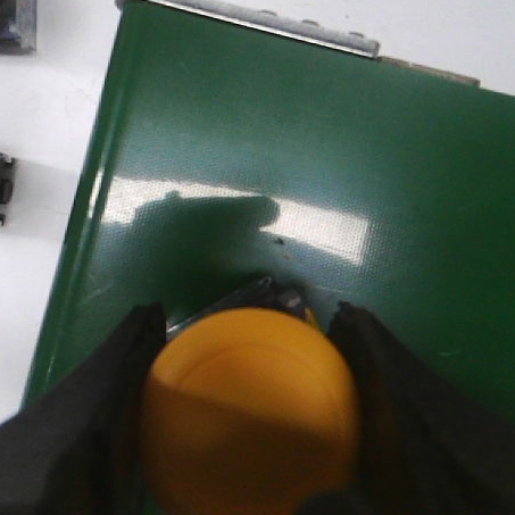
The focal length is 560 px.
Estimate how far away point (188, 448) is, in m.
0.096
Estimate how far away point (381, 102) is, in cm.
16.8
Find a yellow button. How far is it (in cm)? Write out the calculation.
Position in the image: (250, 426)
Edges: (142, 412), (357, 412)
Apparent size = 357 - 142 = 215 px
Actual size ≈ 3.9 cm
Depth = focal length × actual size / apparent size = 560 × 3.9 / 215 = 10.2 cm
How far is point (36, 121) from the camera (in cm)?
23.3
